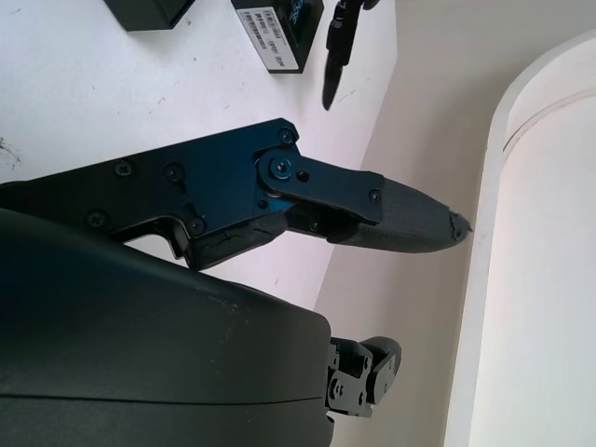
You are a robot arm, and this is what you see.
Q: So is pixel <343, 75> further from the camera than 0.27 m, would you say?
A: yes
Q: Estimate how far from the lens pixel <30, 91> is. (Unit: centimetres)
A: 19.7
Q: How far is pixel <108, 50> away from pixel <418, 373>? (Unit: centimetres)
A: 70.1
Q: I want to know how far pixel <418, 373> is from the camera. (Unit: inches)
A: 27.4
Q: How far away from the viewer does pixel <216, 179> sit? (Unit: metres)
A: 0.082
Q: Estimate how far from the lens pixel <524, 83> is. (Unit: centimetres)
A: 81.6
